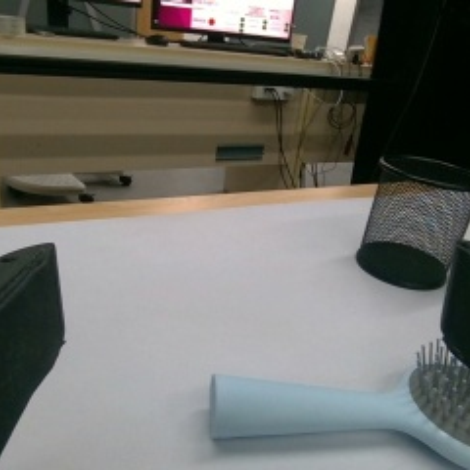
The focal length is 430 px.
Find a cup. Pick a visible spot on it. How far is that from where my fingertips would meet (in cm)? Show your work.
Where the fingertips would meet: at (244, 263), depth ≈ 11.4 cm
Cup: at (427, 190), depth ≈ 33.9 cm
Forward = object depth - fingertip depth = 33.9 - 11.4 = 22.5 cm
Right of the fingertips ≈ 16.6 cm
Down from the fingertips ≈ -4.3 cm
Total distance = √(forward² + right² + down²) = √(22.5² + 16.6² + (-4.3)²) = 28.3 cm
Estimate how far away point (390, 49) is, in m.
1.452
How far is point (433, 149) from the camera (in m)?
1.432
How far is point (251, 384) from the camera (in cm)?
21.6
